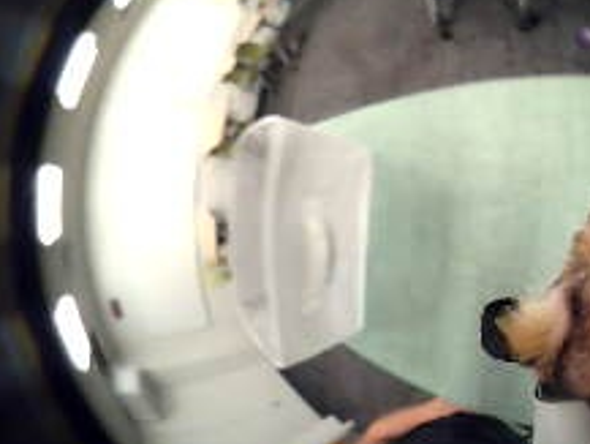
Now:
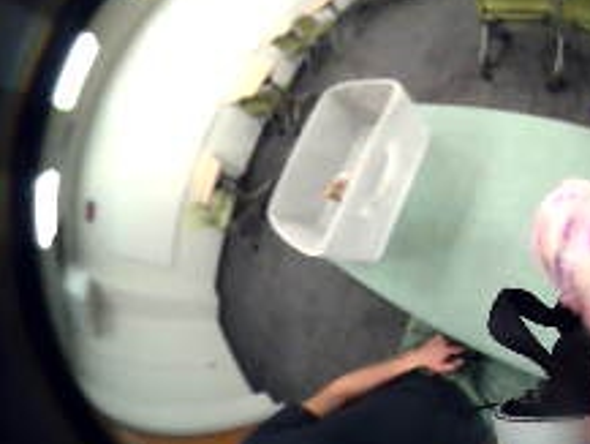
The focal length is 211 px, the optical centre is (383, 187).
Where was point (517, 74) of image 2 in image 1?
[480, 23]
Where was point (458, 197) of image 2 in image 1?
[426, 251]
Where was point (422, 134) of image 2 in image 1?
[356, 175]
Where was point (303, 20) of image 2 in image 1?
[243, 48]
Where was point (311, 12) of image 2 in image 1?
[247, 37]
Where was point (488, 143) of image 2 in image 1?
[449, 159]
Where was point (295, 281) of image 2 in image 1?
hidden
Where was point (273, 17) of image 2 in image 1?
[215, 56]
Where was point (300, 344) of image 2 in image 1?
[349, 367]
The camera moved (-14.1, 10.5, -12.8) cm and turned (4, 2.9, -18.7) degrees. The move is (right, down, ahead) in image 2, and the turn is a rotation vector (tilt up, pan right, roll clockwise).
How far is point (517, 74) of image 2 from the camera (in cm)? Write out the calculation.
Match in image 1: (480, 23)
Lens distortion: too large to triangulate
Depth by eye ≈ 118.1 cm
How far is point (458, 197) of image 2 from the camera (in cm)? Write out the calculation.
Match in image 1: (426, 251)
Lens distortion: small
Without the rotation = (426, 251) rotated by (-4, -2.9, 18.7) degrees = (391, 276)
Disparity in y = 276 - 197 = 79 px
Pixels from centre = 276 - 187 = 89 px
Depth = (focal length · move down - pixels from centre · move ahead) / disparity = (211 · 10.5 - 89 · (-12.8)) / 79 = (2215.5 - (-1139.2)) / 79 = 3354.7 / 79 = 42.5 cm
